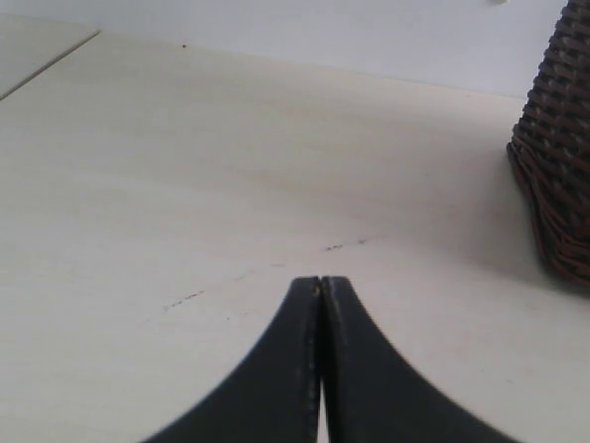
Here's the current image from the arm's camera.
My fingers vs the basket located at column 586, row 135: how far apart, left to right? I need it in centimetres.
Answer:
Approximately 19.1 centimetres right.
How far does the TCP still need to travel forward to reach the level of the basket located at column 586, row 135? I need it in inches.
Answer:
About 9.5 inches, forward only.
